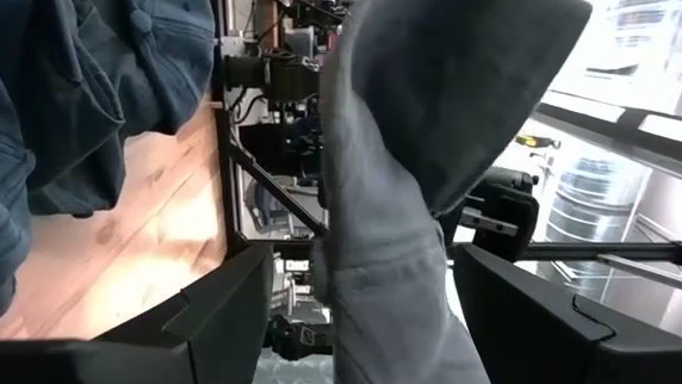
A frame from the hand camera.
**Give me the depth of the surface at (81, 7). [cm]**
27.6 centimeters

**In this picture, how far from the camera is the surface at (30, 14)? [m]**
0.196 meters

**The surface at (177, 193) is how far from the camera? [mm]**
533 millimeters

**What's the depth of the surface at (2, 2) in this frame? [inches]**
7.0 inches

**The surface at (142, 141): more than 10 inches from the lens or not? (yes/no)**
yes

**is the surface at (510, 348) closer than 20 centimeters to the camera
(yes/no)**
yes

